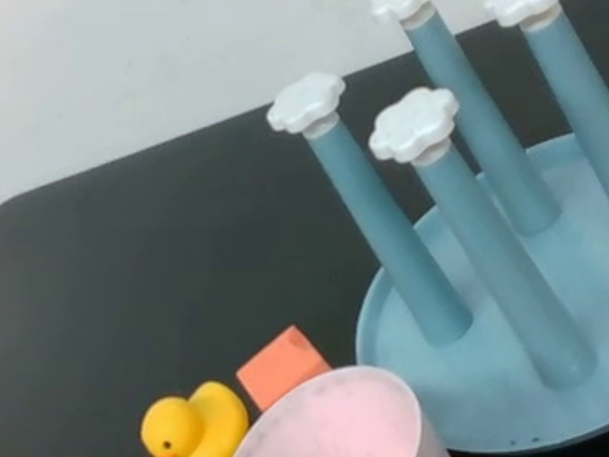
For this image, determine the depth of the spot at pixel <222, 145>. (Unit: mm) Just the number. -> 752
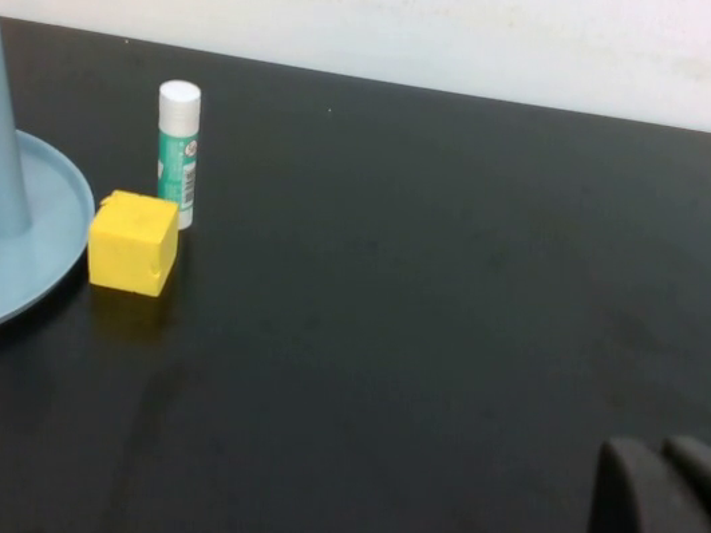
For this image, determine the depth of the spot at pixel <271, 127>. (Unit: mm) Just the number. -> 548
